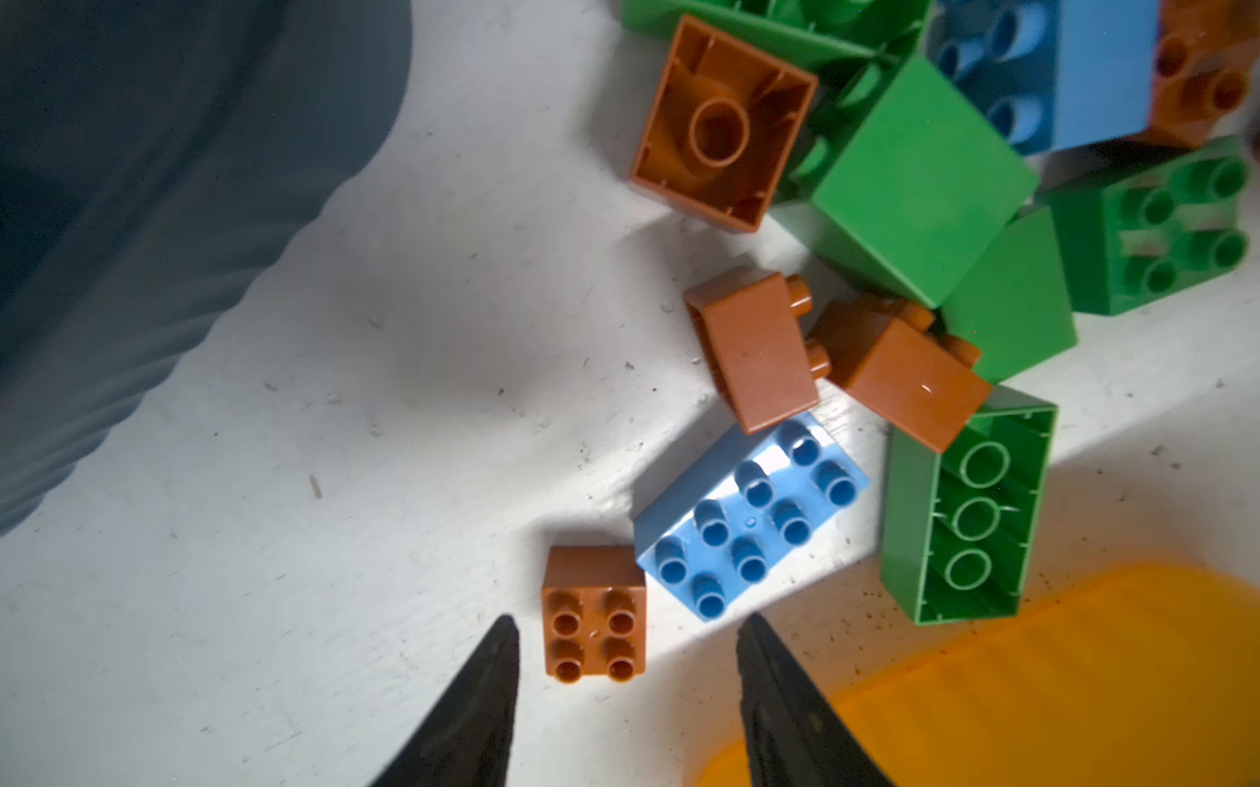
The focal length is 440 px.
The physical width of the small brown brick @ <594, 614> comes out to 3 centimetres.
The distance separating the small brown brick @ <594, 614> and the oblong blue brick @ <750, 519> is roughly 5 centimetres.
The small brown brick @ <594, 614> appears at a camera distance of 14 centimetres.
